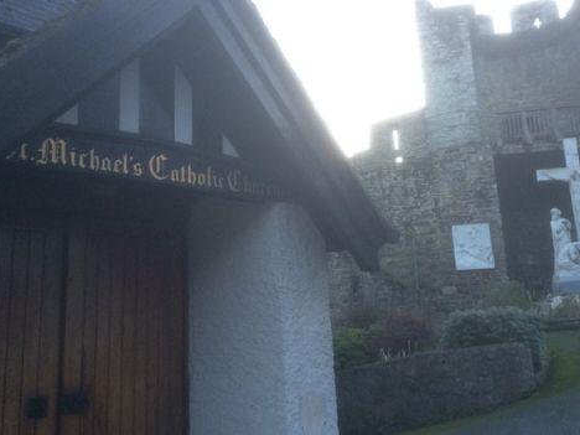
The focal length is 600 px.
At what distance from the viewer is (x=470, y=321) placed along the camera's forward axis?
26.6ft

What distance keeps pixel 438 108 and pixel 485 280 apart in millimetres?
6708

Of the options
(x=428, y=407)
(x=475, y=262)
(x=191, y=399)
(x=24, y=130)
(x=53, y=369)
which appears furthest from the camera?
(x=475, y=262)

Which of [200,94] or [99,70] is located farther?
[200,94]

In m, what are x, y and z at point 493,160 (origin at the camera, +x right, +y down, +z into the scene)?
(7.25, -2.03, 20.92)

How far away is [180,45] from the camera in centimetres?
345

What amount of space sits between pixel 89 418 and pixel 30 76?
1.94 meters

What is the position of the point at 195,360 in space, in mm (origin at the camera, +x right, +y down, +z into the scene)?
(-618, 932, 3953)

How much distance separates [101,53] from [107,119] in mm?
390

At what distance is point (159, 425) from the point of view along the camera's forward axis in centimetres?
378

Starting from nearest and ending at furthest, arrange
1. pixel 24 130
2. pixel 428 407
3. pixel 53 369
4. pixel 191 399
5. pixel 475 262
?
pixel 24 130 < pixel 53 369 < pixel 191 399 < pixel 428 407 < pixel 475 262

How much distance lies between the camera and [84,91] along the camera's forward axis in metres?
2.69

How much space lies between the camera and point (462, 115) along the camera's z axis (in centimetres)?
2164

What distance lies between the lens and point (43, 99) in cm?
255

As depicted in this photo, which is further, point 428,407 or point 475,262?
point 475,262

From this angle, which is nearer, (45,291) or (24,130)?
(24,130)

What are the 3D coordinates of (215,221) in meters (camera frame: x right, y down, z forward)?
(-0.50, 0.02, 4.02)

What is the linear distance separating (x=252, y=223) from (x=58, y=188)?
3.76 ft

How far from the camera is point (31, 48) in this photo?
255cm

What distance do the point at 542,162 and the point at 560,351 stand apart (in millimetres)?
13110

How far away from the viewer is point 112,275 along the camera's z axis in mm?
3693

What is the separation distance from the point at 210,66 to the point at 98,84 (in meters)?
0.88

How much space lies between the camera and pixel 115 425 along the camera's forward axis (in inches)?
140
